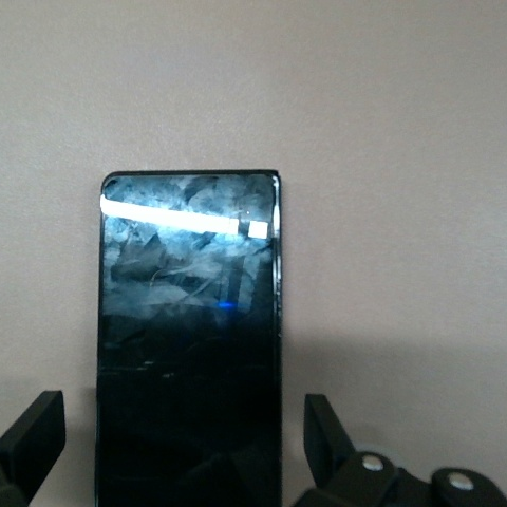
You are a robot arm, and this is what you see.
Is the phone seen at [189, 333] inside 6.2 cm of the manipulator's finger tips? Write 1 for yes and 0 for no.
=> 1
